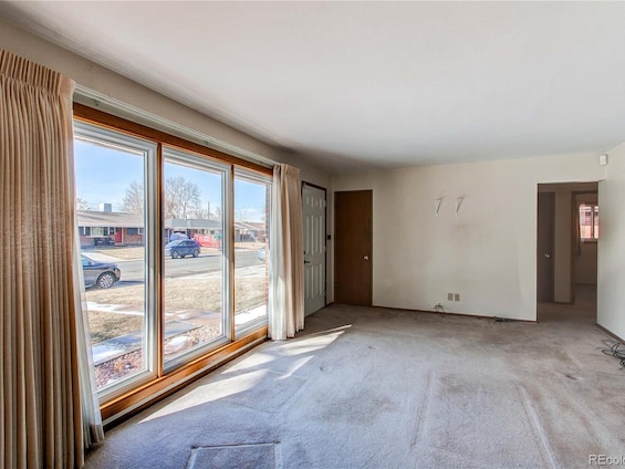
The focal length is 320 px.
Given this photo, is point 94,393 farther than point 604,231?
No

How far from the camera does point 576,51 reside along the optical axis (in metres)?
1.92

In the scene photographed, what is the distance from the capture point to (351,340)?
400 cm

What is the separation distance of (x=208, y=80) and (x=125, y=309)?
182cm

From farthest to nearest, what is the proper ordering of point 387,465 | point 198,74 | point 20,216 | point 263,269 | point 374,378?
1. point 263,269
2. point 374,378
3. point 198,74
4. point 387,465
5. point 20,216

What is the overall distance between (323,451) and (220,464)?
24.2 inches

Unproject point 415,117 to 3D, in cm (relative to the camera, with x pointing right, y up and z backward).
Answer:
(96, 110, -304)

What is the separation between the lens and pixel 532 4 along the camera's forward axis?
152 centimetres

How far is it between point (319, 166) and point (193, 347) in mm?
3445

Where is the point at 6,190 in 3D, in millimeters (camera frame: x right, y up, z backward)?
(-1487, 212, -1534)

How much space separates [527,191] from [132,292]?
528cm

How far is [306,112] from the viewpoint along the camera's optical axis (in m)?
2.93

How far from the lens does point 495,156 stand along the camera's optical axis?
472 cm

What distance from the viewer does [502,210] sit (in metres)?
5.00

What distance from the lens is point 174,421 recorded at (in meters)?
2.27

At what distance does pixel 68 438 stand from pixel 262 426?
3.73 ft

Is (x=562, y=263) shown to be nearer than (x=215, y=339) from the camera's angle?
No

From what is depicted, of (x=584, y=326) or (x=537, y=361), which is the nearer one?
(x=537, y=361)

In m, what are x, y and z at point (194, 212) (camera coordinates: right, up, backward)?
(-1.12, 0.20, -3.02)

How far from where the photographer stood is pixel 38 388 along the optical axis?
166cm

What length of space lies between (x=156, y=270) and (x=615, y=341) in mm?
5190

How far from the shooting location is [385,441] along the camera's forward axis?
2078mm

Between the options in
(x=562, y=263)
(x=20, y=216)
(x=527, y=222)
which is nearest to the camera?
(x=20, y=216)
